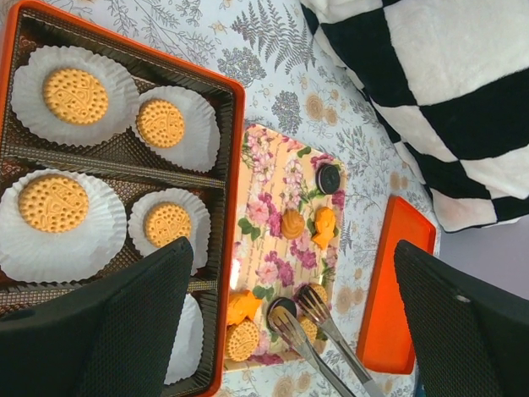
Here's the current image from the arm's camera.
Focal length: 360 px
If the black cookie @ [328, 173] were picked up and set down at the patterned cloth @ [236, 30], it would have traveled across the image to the left.
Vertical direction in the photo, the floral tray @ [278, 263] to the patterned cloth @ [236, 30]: up.
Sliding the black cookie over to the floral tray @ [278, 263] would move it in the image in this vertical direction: down.
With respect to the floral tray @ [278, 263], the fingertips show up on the right side of the frame.
